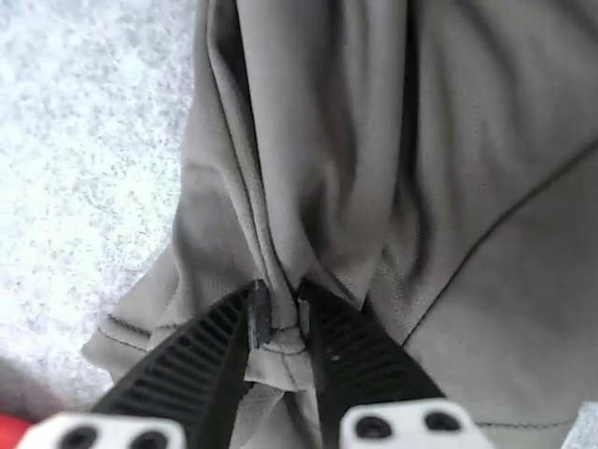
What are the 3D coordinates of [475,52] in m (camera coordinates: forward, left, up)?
(0.125, -0.052, 0.051)

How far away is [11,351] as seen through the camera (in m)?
0.205

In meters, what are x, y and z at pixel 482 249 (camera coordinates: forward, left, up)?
(0.134, -0.058, -0.007)

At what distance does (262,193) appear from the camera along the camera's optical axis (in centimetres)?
13.3

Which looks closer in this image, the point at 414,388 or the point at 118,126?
the point at 414,388

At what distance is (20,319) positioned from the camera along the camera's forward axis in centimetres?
19.9

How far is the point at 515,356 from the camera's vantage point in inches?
5.27

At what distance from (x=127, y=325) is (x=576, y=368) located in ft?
0.520

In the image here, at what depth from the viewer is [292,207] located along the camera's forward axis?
0.128 meters

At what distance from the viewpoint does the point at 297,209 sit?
12.9 centimetres

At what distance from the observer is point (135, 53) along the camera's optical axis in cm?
15.9

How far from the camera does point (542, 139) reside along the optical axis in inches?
5.04

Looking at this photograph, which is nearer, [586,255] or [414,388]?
[414,388]

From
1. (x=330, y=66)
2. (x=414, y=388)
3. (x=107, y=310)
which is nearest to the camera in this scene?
(x=414, y=388)

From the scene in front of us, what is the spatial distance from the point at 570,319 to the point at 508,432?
4.3 cm

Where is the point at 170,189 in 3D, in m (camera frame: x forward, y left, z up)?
(0.168, 0.051, 0.015)

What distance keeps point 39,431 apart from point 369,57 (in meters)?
0.120

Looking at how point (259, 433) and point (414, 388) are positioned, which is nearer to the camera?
point (414, 388)

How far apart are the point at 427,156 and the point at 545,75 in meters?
0.040

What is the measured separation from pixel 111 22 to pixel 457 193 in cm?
13.9

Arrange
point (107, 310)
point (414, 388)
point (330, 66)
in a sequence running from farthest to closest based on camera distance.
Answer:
point (107, 310) > point (330, 66) > point (414, 388)

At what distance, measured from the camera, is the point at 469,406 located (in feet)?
0.456

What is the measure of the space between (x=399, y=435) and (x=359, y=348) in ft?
0.095
